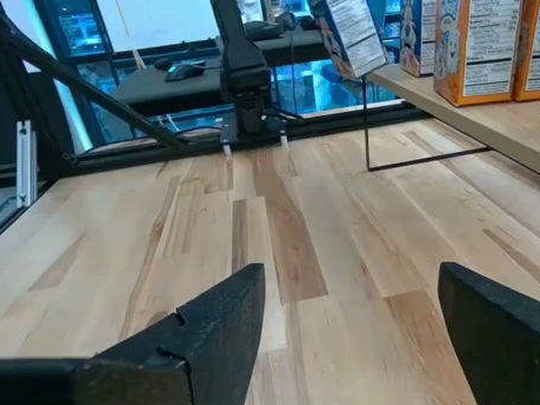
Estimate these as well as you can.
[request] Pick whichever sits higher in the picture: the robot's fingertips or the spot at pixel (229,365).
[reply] the robot's fingertips
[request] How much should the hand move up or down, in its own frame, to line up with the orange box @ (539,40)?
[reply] 3.0 in up
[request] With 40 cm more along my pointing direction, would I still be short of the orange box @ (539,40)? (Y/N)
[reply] N
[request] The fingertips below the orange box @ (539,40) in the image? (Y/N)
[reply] Y
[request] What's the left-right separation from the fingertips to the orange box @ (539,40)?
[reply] 5.6 in right
